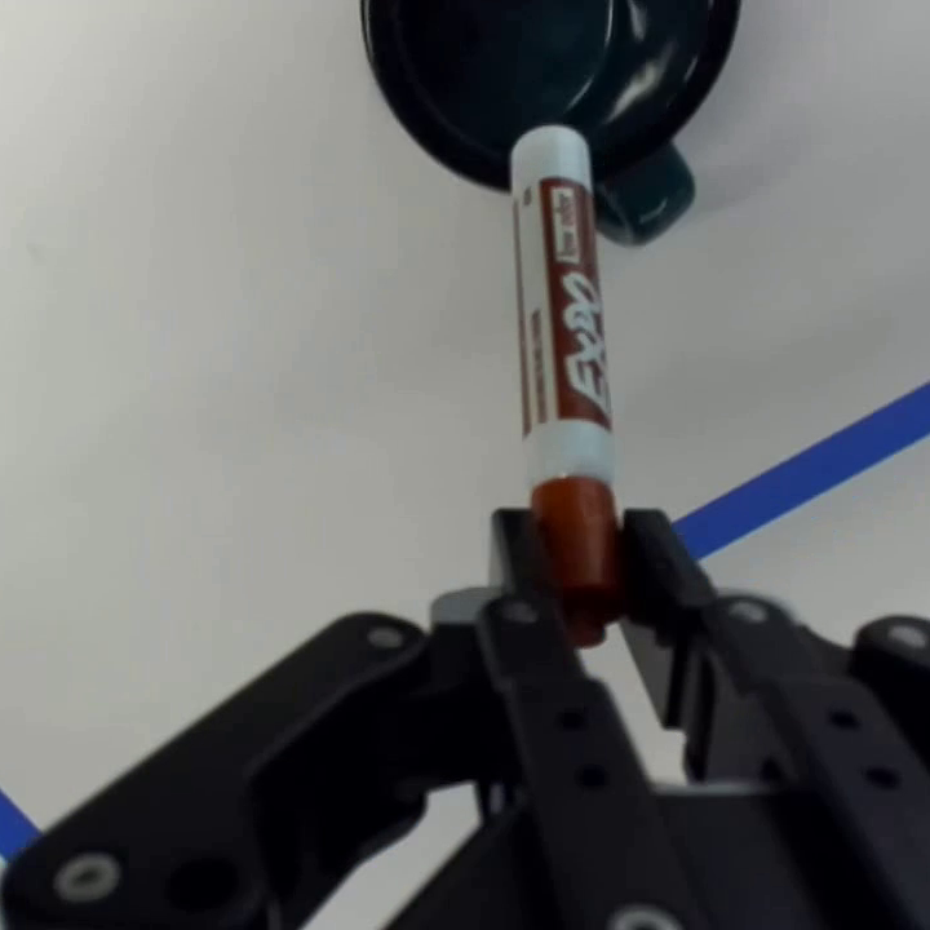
Would you mind estimating how wide the marker @ <567, 441> is? Roughly is fine.
Answer:
16 mm
Compute the depth of the marker @ <567, 441> in camera coordinates.
(1) 84 mm (2) 41 mm (3) 174 mm
Answer:
(3)
